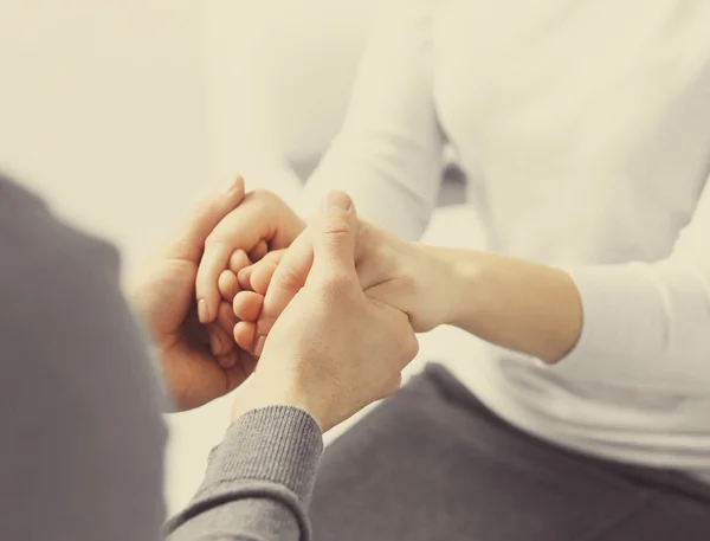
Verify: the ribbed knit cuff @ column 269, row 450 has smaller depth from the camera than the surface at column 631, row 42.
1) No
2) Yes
2)
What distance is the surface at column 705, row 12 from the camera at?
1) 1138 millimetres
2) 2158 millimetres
1)
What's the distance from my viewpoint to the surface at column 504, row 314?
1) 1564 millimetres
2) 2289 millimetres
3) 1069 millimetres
3)
